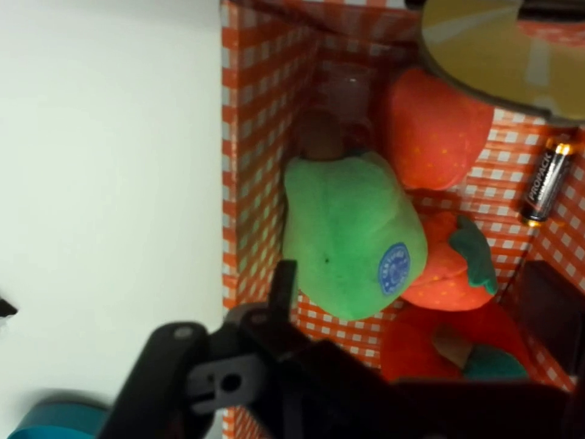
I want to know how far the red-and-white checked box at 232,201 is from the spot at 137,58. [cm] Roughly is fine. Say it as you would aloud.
thirteen centimetres
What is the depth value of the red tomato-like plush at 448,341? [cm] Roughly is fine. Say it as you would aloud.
twenty-two centimetres
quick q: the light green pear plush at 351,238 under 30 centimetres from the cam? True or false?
true
